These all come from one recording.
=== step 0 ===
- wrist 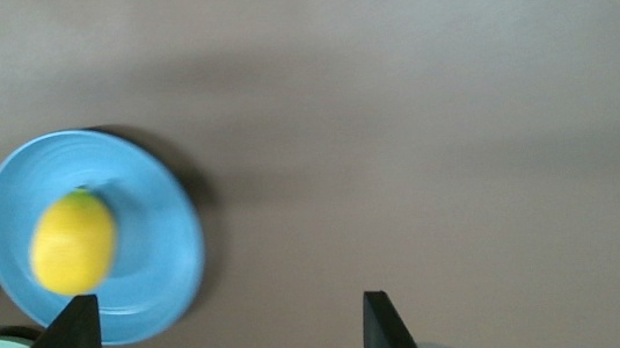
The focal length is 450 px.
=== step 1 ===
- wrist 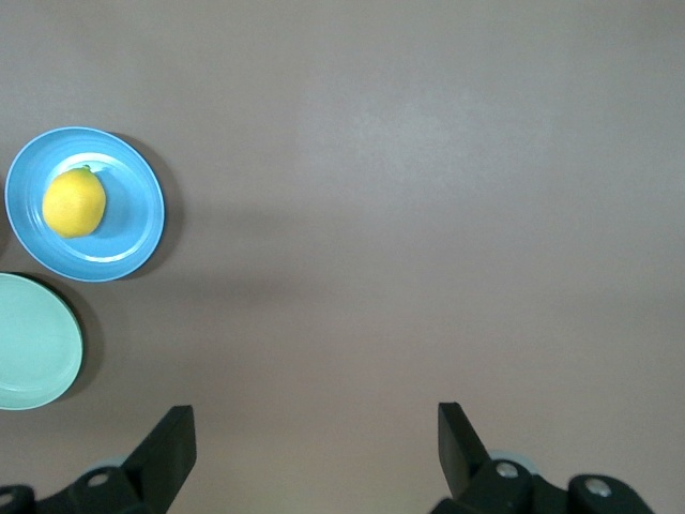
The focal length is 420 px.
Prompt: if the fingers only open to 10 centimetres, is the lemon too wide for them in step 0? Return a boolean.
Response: False

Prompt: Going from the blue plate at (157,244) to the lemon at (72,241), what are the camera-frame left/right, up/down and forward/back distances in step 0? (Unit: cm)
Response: left 5.3; up 1.4; back 5.3

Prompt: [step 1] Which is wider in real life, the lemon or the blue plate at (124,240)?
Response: blue plate

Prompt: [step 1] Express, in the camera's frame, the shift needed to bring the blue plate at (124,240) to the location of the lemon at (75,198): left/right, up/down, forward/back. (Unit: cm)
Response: left 2.3; up 4.7; back 6.8

